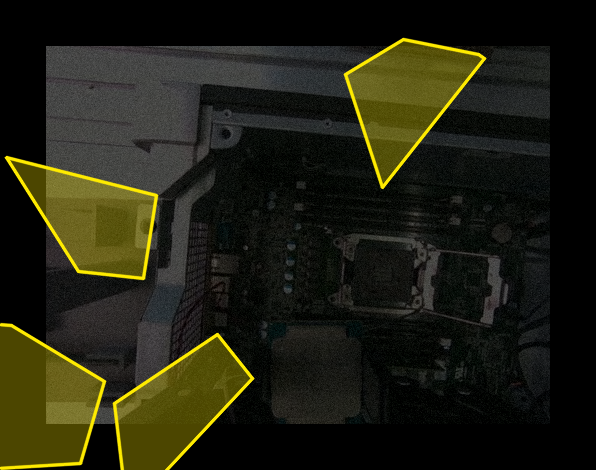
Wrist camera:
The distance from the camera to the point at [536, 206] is 12.8 inches.
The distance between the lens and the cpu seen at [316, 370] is 5.8 inches.
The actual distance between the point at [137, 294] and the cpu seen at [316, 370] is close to 9.4 inches.
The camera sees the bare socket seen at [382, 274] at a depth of 12.1 inches.
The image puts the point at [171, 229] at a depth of 6.7 inches.
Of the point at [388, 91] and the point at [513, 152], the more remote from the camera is the point at [388, 91].
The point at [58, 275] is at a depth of 8.1 inches.
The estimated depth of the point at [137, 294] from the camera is 12.4 inches.
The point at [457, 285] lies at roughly 12.2 inches from the camera.
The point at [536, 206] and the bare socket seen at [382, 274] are 7.2 inches apart.
